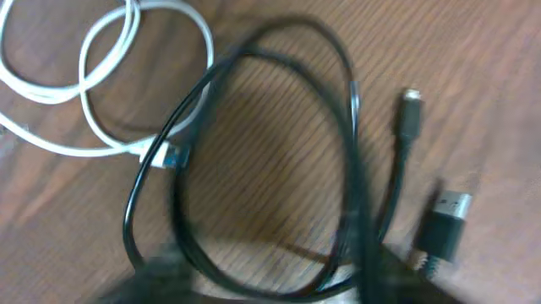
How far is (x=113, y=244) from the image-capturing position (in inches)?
5.83

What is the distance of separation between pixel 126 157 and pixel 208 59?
7.4 centimetres

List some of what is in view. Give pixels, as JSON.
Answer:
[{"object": "white cable", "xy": [165, 155]}]

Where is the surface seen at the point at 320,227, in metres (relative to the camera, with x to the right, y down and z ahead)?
(0.028, 0.040, 0.144)

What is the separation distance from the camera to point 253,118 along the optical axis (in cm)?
15.5

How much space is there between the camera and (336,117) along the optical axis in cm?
15.2

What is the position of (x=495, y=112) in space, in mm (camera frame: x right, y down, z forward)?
(125, -21, 149)

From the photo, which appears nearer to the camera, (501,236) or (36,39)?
(501,236)

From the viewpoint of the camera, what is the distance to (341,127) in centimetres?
15.1

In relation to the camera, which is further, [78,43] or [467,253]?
[78,43]

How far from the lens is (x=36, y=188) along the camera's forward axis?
156 mm

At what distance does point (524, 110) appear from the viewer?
0.148 metres

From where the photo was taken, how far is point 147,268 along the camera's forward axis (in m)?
0.068

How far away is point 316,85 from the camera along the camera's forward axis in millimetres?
156

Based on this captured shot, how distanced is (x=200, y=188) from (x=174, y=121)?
0.132 feet

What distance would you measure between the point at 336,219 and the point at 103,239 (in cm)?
12.7

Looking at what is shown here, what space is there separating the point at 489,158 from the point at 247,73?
140mm

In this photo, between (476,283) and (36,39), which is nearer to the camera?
(476,283)
